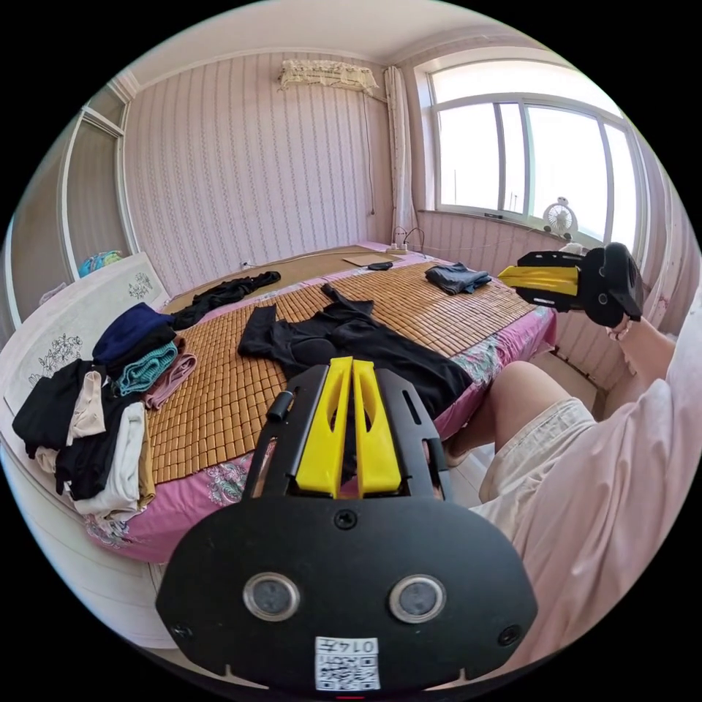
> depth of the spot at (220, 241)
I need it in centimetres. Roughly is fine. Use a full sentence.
The camera's distance to the spot at (220, 241) comes out to 146cm.
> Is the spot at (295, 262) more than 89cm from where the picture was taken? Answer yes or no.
Yes.
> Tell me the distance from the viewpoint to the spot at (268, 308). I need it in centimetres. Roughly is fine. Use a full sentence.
The spot at (268, 308) sits 92cm from the camera.
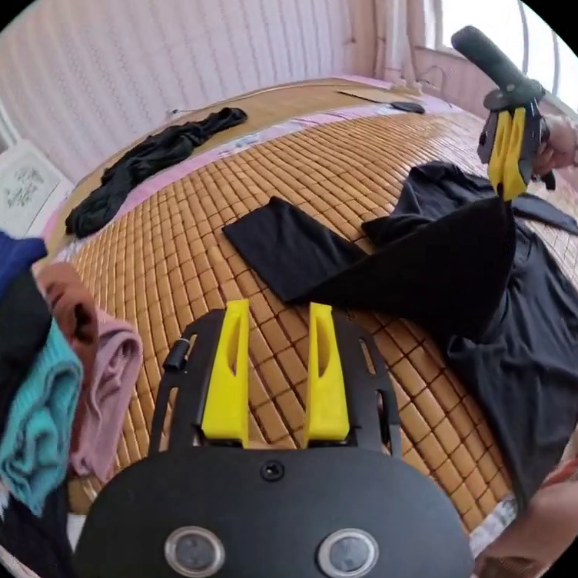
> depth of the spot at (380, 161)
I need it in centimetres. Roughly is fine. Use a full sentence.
The camera's distance to the spot at (380, 161) comes out to 41cm.
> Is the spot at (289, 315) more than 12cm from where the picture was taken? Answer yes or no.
Yes.
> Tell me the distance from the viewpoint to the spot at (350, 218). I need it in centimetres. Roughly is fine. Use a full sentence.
The spot at (350, 218) sits 33cm from the camera.
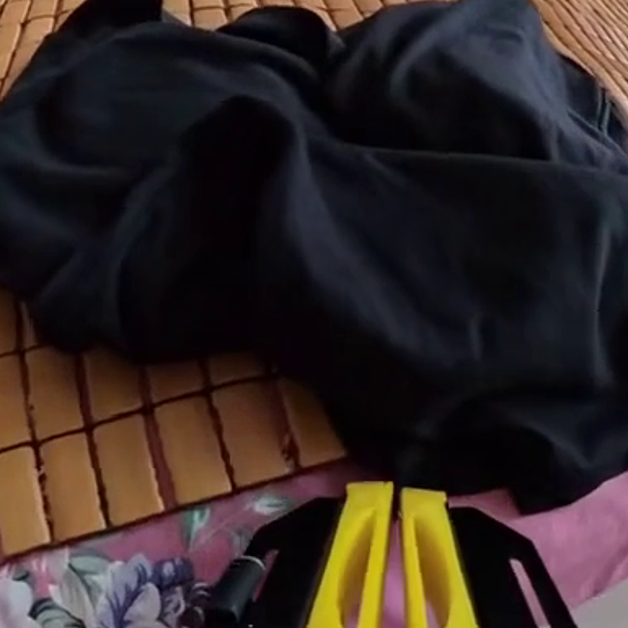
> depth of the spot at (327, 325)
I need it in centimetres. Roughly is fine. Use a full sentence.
The camera's distance to the spot at (327, 325) comes out to 15cm.
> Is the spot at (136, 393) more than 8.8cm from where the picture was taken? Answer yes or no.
Yes.
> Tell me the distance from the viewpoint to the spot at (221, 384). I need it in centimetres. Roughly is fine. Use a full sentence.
The spot at (221, 384) sits 18cm from the camera.
